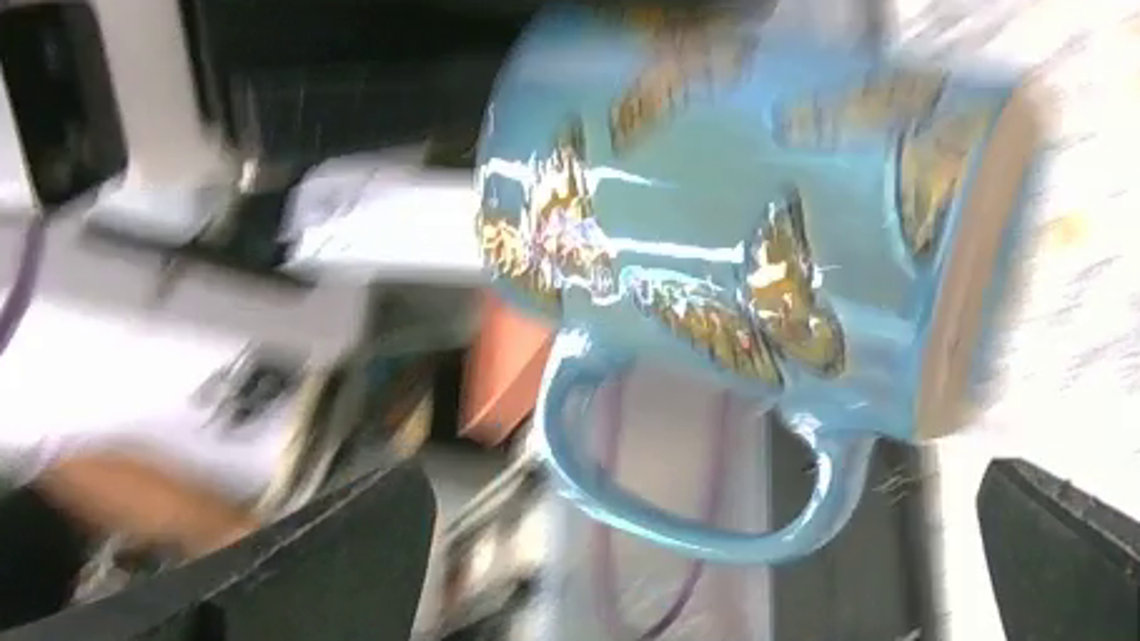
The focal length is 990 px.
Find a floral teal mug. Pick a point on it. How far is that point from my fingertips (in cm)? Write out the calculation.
Where the fingertips would meet: at (700, 486), depth ≈ 14.9 cm
Floral teal mug: at (777, 216), depth ≈ 18.4 cm
Ahead = object depth - fingertip depth = 18.4 - 14.9 = 3.5 cm
Right of the fingertips ≈ 1.4 cm
Down from the fingertips ≈ -4.6 cm
Straight-line distance = √(ahead² + right² + down²) = √(3.5² + 1.4² + (-4.6)²) = 5.9 cm
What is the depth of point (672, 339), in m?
0.208
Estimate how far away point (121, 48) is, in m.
0.209
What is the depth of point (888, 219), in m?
0.157
